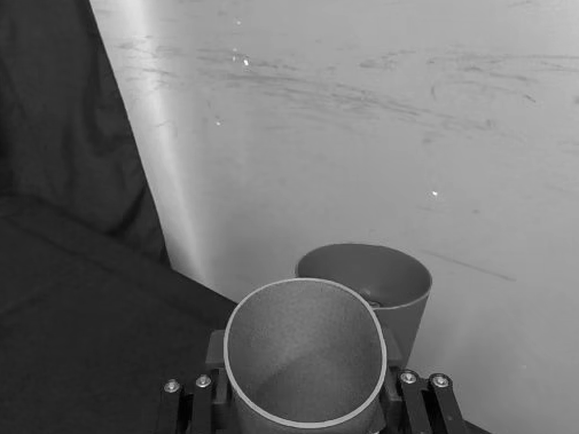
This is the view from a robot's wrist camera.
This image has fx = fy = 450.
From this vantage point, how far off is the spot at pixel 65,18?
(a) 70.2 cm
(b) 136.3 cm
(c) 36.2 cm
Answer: a
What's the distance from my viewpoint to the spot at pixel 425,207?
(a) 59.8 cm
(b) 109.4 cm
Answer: a
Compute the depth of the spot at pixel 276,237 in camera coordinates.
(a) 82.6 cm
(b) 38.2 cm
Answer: a
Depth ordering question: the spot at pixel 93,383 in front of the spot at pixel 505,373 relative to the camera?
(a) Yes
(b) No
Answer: a
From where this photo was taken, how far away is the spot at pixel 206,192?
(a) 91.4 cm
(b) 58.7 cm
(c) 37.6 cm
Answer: a
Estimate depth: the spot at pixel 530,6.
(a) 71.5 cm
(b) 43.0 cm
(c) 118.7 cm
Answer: b
